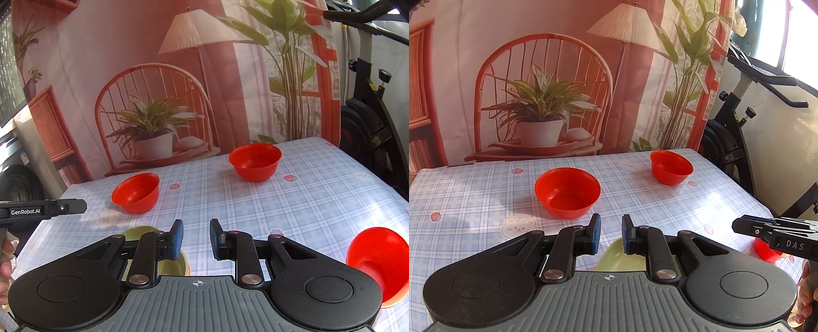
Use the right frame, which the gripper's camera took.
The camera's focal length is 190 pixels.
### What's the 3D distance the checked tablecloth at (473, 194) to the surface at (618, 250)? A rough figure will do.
Approx. 0.32 meters.

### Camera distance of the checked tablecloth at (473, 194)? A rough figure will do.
Approx. 0.33 meters.

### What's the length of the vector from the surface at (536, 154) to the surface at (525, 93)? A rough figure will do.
Approx. 0.20 meters.

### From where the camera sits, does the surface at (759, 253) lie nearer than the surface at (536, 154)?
Yes.

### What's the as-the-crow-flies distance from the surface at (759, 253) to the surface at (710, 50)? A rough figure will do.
Approx. 0.73 meters.

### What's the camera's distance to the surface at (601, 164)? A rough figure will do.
Approx. 0.51 meters.

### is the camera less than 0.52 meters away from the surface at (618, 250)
Yes.

